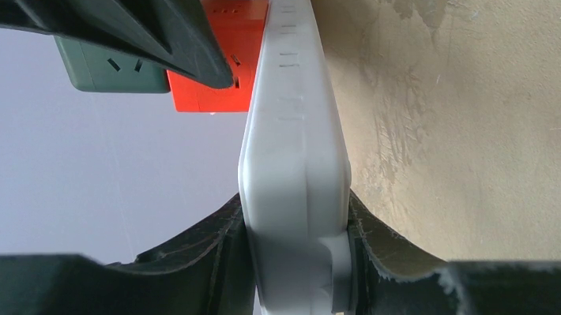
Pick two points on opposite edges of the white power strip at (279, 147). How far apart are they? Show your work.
Real span ≈ 2.9 cm
Endpoints: (241, 148), (344, 147)
Span in pixels = √((344 - 241)² + (148 - 147)²) = 103 px
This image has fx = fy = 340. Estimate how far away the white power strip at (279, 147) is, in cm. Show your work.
Depth = focal length × real span / span in pixels = 340 × 2.9 / 103 = 9.6 cm
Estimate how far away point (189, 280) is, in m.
0.058
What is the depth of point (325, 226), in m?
0.094
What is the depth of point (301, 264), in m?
0.099
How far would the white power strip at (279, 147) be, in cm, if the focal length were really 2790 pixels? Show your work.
Depth = focal length × real span / span in pixels = 2790 × 2.9 / 103 = 78.6 cm
